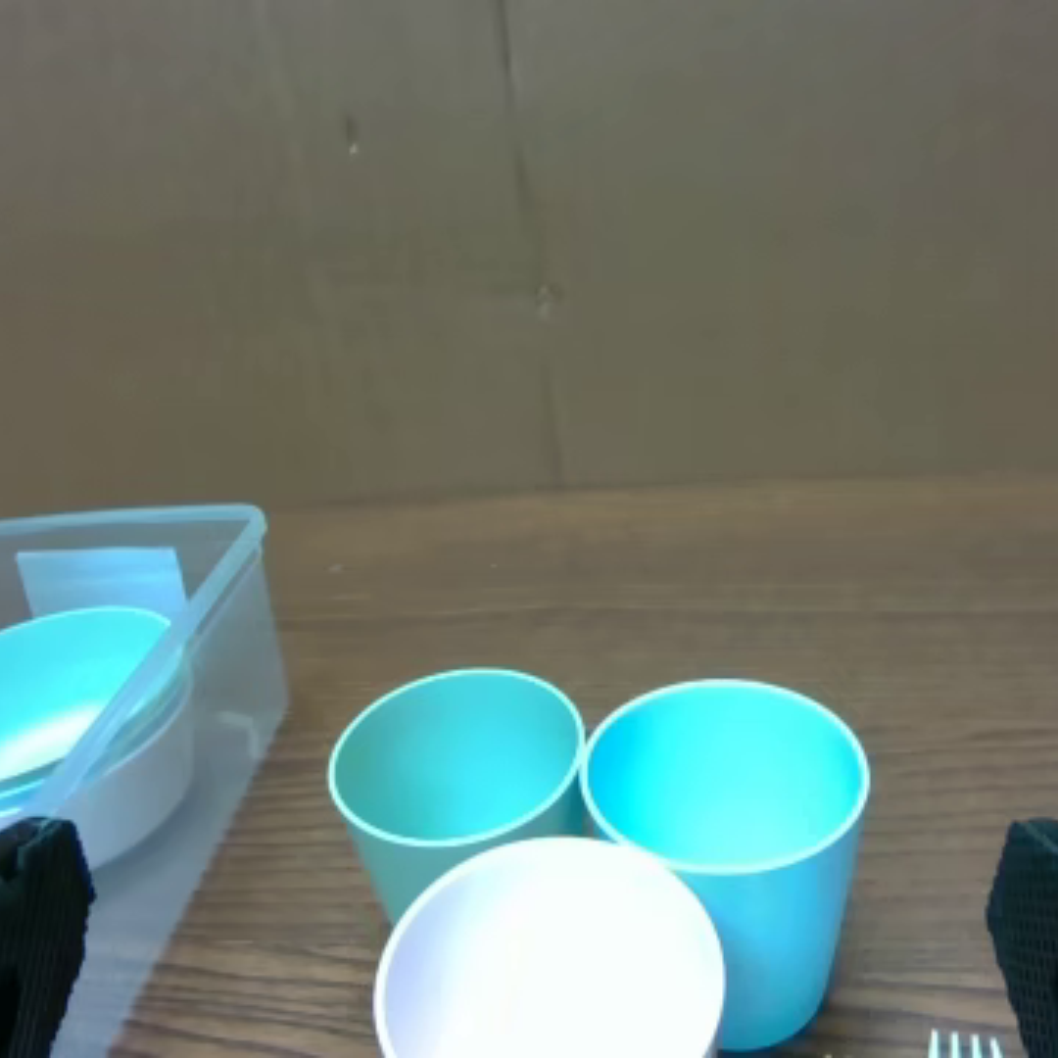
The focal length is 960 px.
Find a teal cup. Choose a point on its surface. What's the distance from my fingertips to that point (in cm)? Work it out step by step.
Where the fingertips would meet: pixel (524, 875), depth ≈ 9.5 cm
Teal cup: pixel (727, 765), depth ≈ 29.2 cm
Forward = object depth − fingertip depth = 29.2 − 9.5 = 19.7 cm
Right of the fingertips ≈ 6.2 cm
Down from the fingertips ≈ 3.9 cm
Distance = √(forward² + right² + down²) = √(19.7² + 6.2² + 3.9²) = 21.0 cm
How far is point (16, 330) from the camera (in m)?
0.649
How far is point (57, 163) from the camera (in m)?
0.591
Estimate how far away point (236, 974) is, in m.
0.317
